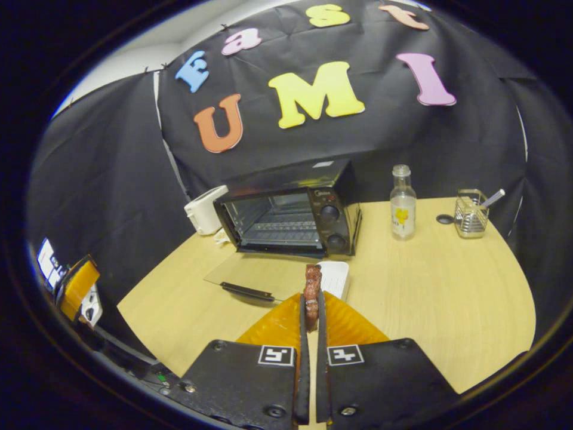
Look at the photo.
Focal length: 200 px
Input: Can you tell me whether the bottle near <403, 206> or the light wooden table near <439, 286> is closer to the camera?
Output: the light wooden table
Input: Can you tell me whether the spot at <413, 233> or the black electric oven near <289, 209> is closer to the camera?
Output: the spot at <413, 233>
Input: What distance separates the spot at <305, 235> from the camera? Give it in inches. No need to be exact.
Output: 20 inches
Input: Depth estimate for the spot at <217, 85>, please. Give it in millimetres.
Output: 713 millimetres
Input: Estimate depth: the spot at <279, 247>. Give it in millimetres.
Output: 505 millimetres
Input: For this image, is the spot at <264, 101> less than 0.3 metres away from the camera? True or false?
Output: false
